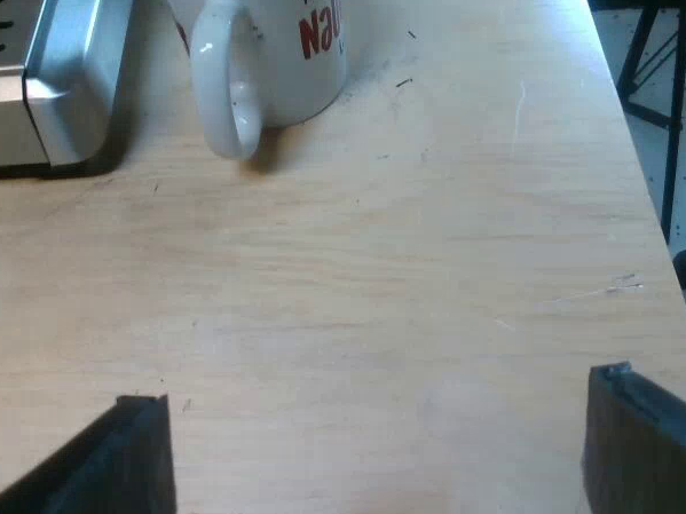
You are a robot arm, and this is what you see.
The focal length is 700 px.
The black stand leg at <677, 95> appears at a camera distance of 1.190 meters.
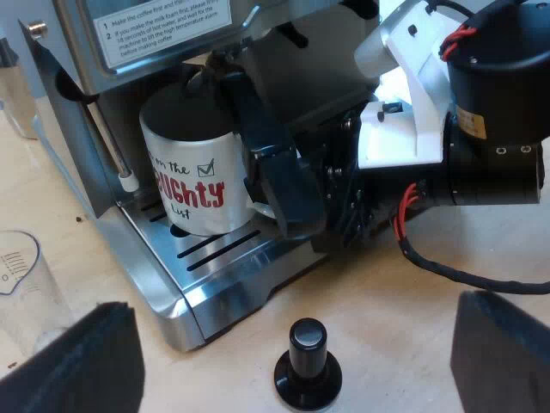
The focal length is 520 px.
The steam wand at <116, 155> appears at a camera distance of 0.388 meters.
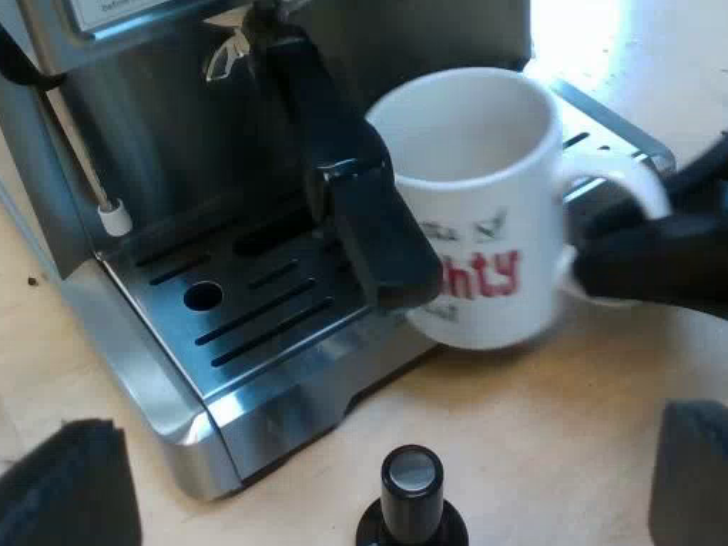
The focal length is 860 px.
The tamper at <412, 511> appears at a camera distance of 0.335 meters.
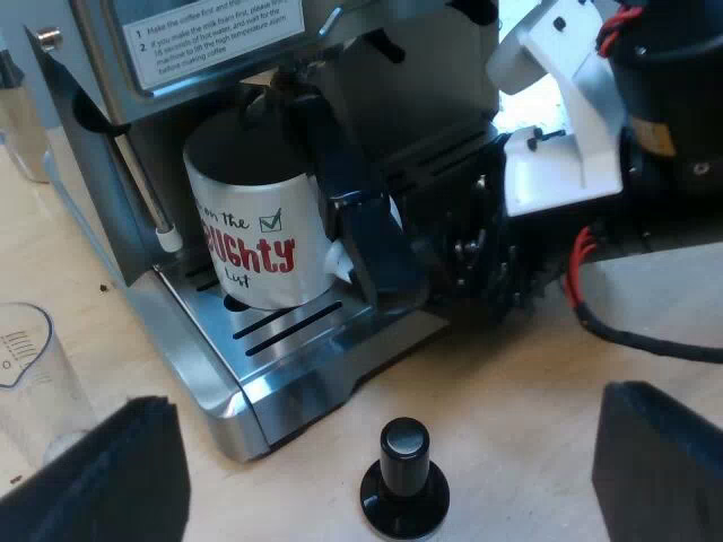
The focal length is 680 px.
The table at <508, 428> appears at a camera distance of 0.415 meters.
